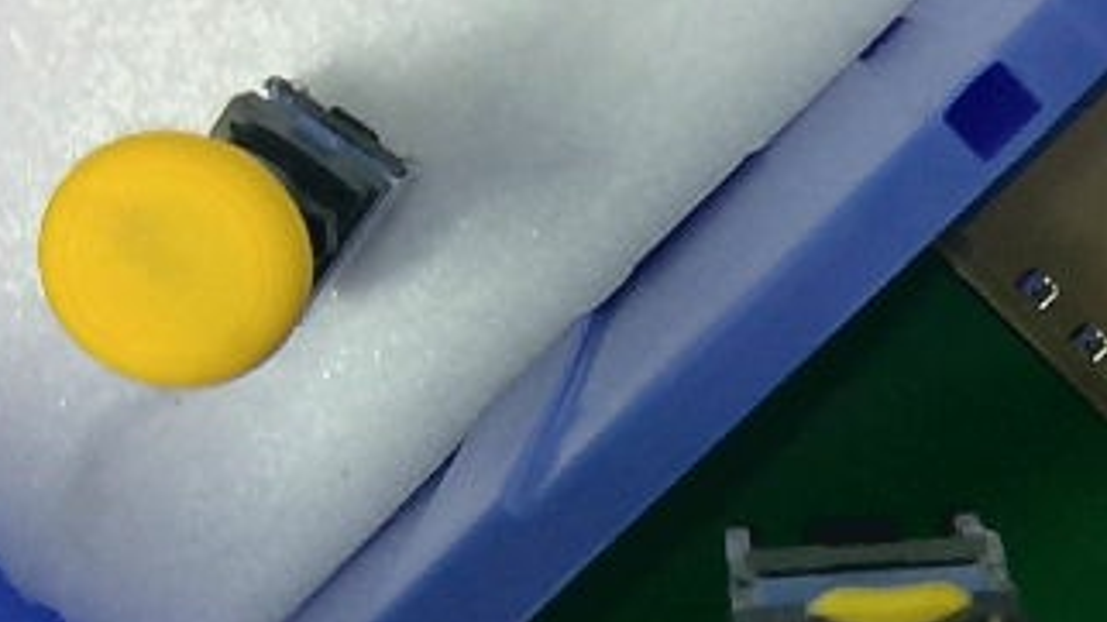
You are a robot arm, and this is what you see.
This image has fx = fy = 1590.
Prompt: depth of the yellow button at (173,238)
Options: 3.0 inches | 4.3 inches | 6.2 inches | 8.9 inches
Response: 8.9 inches

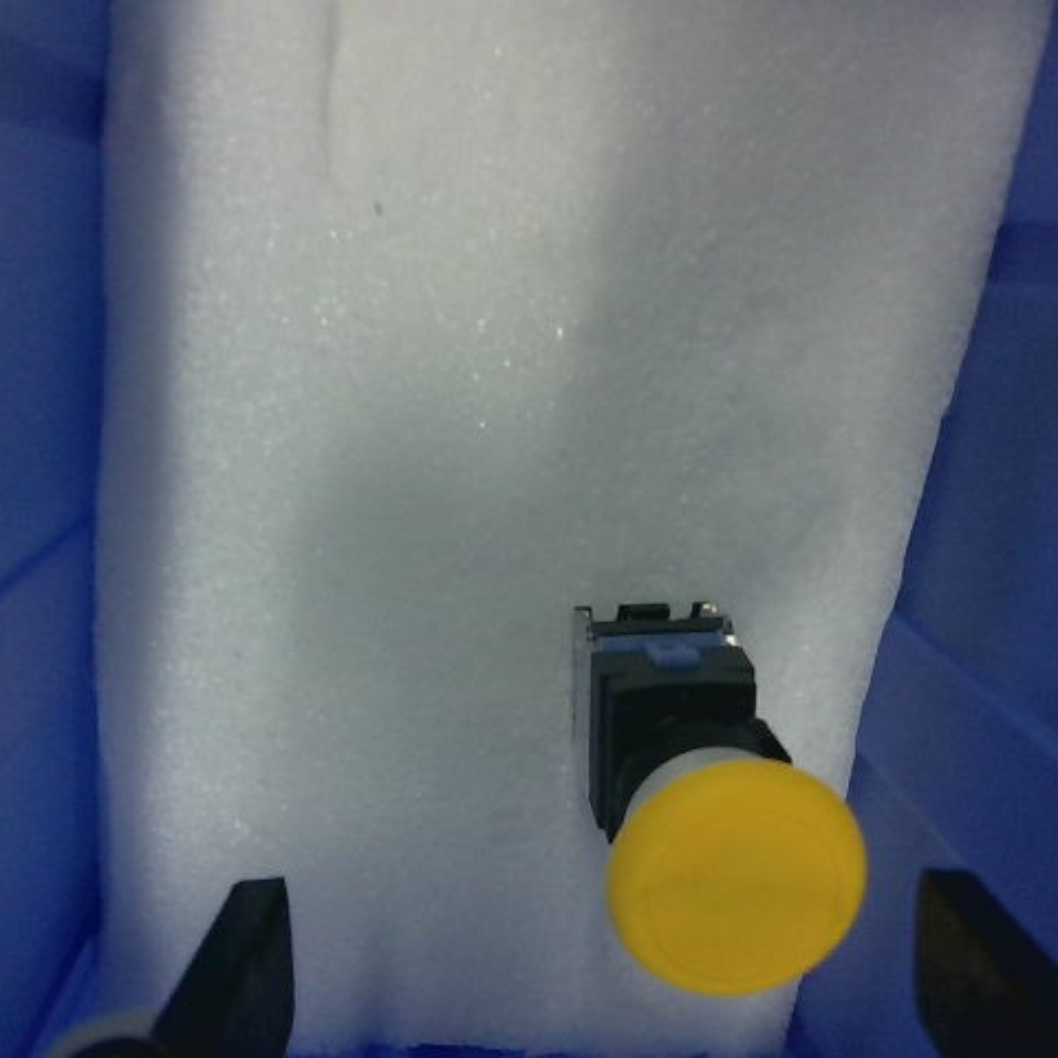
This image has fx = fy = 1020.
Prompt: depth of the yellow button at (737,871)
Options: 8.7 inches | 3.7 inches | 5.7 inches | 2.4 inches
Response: 5.7 inches

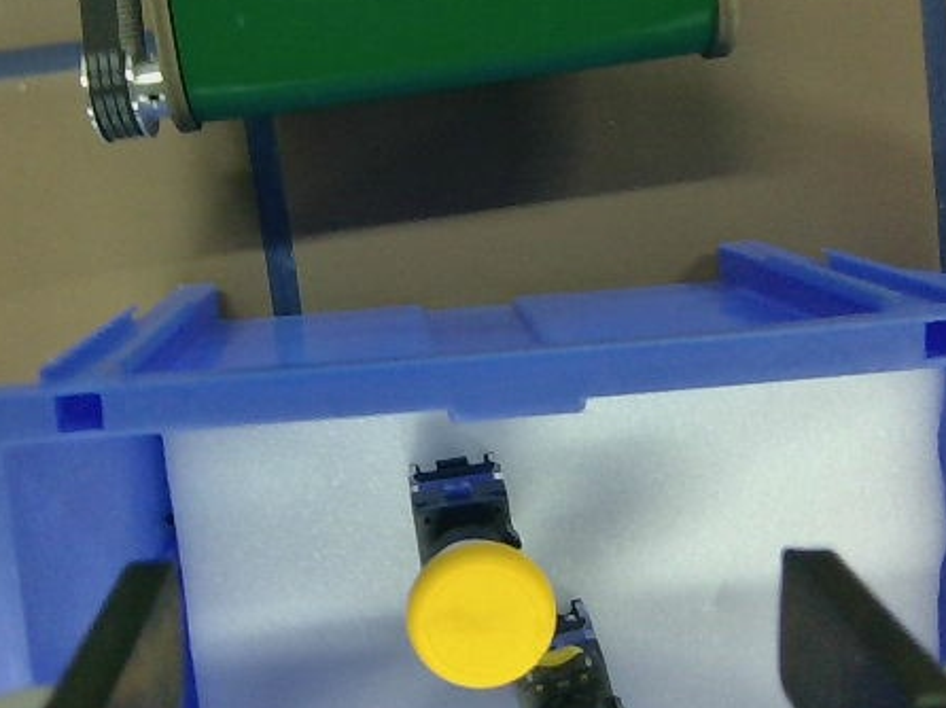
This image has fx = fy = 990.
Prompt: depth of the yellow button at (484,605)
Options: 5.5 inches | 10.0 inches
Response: 10.0 inches

